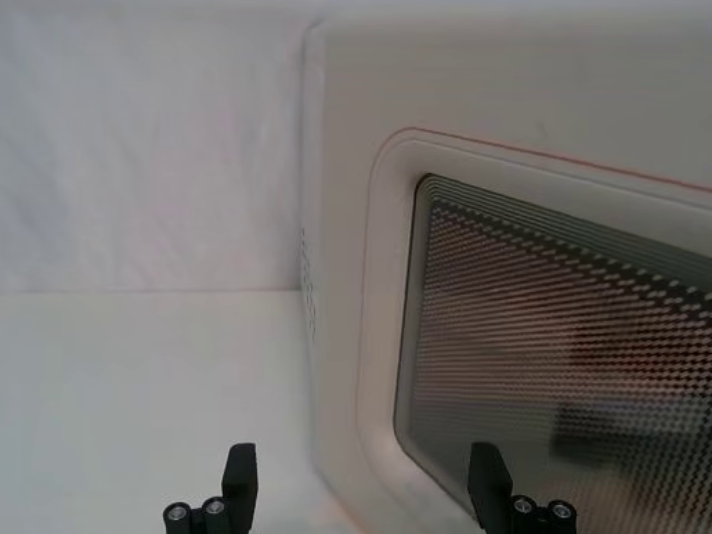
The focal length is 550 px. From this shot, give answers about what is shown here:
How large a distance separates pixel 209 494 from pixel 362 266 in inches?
6.81

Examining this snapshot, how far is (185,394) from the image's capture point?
1.316ft

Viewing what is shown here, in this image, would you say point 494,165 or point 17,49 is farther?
point 17,49

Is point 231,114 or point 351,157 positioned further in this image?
point 231,114

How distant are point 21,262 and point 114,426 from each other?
0.889 feet

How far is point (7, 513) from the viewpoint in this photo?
0.288 m

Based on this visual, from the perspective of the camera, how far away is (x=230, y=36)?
485mm

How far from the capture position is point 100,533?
11.06 inches

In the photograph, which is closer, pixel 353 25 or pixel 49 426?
pixel 353 25

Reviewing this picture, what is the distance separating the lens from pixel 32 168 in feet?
1.650

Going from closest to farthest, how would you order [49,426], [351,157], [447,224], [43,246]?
[447,224] < [351,157] < [49,426] < [43,246]

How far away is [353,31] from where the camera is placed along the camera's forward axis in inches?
8.52

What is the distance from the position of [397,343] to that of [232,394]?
0.671 ft

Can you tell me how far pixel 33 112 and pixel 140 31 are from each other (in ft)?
0.406

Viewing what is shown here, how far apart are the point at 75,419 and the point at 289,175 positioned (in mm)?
295

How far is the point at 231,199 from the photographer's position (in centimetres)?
54.5

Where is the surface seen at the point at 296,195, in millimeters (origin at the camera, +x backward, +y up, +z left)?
(-555, 72, 60)

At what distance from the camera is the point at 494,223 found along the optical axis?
0.610ft

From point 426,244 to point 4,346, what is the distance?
1.326ft

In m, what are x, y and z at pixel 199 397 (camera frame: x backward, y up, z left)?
(-0.400, -0.097, 0.116)

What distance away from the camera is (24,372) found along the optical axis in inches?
16.31

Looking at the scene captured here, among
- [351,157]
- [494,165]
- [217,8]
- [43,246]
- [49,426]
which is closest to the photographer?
[494,165]

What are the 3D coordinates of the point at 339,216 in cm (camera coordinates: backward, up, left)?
(-24.5, 2.2, 0.8)
